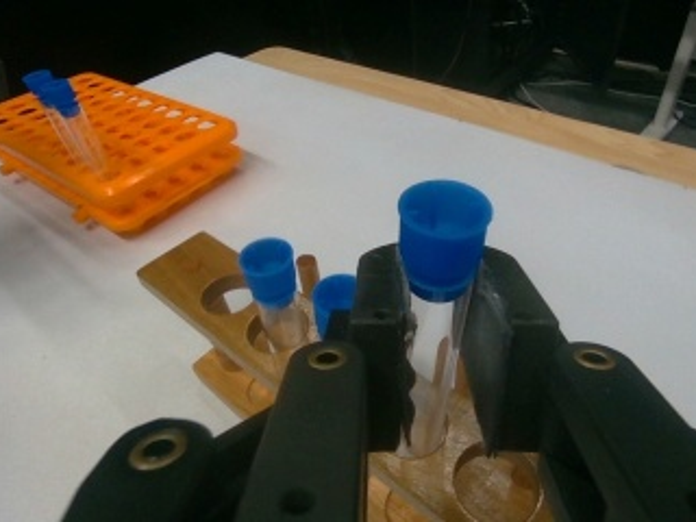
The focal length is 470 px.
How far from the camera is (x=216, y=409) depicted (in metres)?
0.253

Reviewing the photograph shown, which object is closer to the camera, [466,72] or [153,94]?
[153,94]

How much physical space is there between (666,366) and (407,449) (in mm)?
183

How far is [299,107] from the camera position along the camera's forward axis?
1.674ft

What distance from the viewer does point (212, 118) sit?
402 mm

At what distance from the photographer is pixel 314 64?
25.52 inches

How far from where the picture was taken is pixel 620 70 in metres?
1.884

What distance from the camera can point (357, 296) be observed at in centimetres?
8.1

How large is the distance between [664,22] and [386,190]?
200.8 centimetres

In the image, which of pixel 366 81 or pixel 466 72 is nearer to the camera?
pixel 366 81

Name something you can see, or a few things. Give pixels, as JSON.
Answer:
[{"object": "glass tube", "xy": [438, 316]}]

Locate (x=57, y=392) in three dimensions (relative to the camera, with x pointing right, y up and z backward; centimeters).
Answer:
(-16.1, -7.3, -27.5)

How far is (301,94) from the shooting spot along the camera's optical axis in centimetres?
53.5

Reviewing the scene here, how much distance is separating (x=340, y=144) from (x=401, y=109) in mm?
85

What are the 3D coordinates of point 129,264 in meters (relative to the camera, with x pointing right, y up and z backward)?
(-0.155, -0.002, -0.350)

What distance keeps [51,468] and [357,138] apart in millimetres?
336

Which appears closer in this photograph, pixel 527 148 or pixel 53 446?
pixel 53 446

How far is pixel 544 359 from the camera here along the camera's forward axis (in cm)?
7.2
